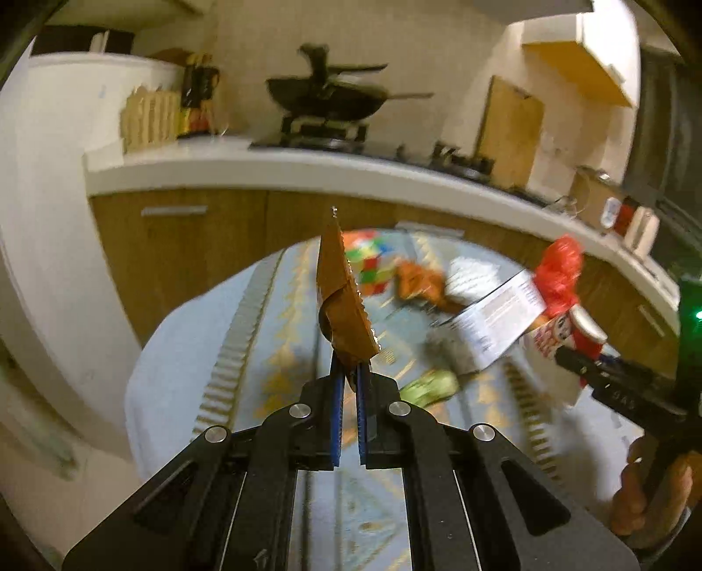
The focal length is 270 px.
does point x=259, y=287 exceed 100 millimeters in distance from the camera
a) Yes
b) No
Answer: a
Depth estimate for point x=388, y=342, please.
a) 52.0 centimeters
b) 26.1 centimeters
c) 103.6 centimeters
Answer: b
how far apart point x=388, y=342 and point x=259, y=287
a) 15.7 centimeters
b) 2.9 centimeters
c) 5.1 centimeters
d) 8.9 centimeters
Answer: a
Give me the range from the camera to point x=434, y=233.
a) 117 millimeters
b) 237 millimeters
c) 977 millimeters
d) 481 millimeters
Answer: d
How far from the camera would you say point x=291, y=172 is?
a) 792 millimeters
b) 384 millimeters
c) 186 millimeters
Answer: b
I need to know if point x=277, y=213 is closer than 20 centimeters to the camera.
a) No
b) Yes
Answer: a
